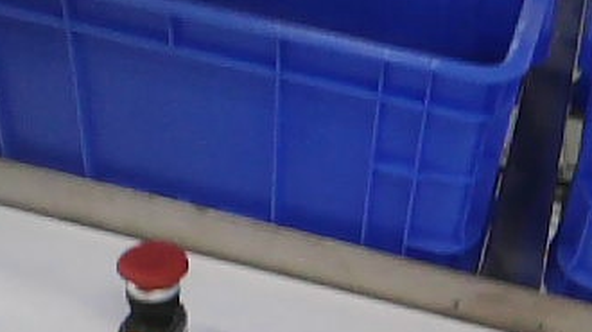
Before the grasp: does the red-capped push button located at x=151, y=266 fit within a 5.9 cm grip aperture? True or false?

true

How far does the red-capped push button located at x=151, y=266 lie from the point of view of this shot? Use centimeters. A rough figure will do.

48 cm

